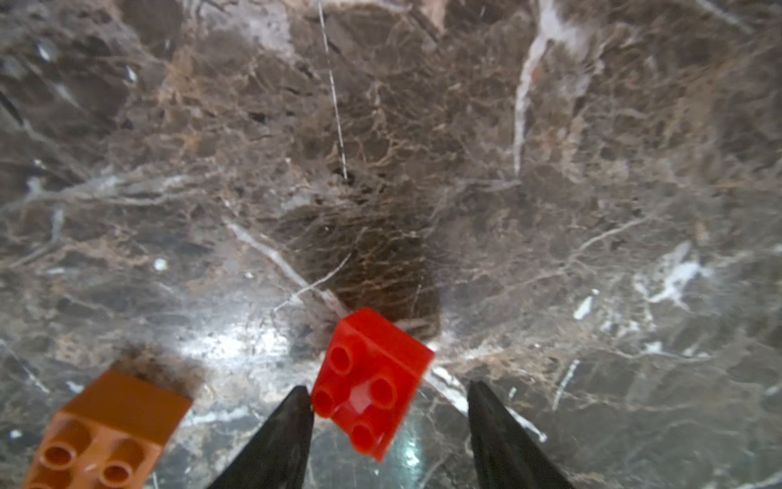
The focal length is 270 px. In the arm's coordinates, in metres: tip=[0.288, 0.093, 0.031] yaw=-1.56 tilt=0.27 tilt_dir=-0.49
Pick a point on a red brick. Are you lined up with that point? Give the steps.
Red brick: pixel (372, 381)
Where the gripper would land: (391, 400)
Offset right in the picture ≈ -0.007 m
Offset up in the picture ≈ 0.012 m
Picture right, in the arm's axes = (cos(yaw), sin(yaw)) = (cos(-1.56), sin(-1.56)) = (0.011, -1.000)
Picture up, in the arm's axes = (-sin(yaw), cos(yaw)) = (1.000, 0.011)
Move = offset right × picture right + offset up × picture up = -0.007 × (0.011, -1.000) + 0.012 × (1.000, 0.011) = (0.012, 0.007) m
New position = tip + move = (0.288, 0.093) + (0.012, 0.007) = (0.300, 0.100) m
Length of the move = √(0.012² + 0.007²) = 0.014 m
Lined up (within 0.02 m)? 0.014 < 0.02, so yes
